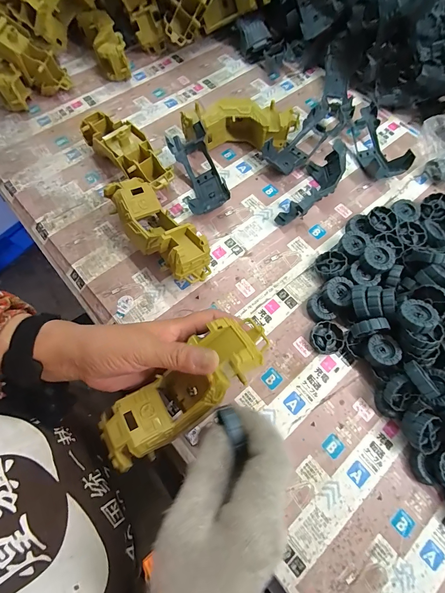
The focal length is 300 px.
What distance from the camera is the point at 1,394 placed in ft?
1.00

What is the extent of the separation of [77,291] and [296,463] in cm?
33.8

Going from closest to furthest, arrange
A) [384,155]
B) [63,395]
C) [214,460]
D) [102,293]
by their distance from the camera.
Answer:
[214,460]
[63,395]
[102,293]
[384,155]

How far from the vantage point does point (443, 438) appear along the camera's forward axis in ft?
1.03

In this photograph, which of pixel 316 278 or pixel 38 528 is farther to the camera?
pixel 316 278

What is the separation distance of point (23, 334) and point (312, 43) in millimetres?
651

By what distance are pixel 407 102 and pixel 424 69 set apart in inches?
2.85

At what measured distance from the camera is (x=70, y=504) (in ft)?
0.82

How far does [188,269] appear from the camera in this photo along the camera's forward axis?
35.2cm

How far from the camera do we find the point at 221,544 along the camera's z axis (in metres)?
0.18

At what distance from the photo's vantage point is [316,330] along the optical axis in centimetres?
36.5

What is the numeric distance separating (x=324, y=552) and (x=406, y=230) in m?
0.39

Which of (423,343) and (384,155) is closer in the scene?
(423,343)

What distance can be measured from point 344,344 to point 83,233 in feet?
1.23

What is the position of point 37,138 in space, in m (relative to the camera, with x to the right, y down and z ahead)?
(-0.304, -0.260, 0.492)

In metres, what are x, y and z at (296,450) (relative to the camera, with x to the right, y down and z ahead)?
(0.081, 0.167, 0.325)

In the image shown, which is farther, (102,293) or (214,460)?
(102,293)

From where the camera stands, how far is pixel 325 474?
31.9 centimetres

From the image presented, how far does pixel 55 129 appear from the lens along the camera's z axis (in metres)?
0.50

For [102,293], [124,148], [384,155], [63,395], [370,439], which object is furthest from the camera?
[384,155]

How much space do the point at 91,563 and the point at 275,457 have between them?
0.16m

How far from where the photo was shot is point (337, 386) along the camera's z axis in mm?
350

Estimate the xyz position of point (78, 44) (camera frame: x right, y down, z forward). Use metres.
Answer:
(-0.286, -0.499, 0.593)
